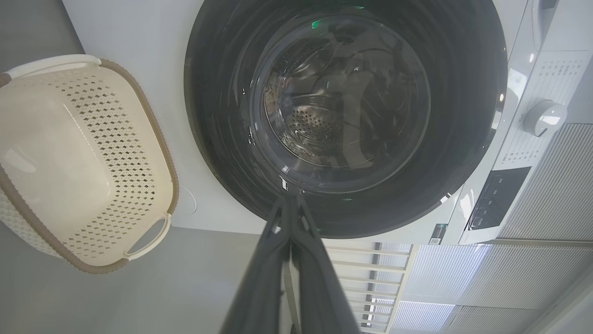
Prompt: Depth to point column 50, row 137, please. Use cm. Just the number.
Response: 34.5

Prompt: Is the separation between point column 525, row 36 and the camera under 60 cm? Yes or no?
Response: Yes.

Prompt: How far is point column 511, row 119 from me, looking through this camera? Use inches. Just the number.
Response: 12.5

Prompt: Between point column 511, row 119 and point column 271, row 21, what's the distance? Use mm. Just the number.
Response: 368

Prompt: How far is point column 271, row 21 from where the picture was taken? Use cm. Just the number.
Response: 29.6

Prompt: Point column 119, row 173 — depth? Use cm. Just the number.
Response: 44.1

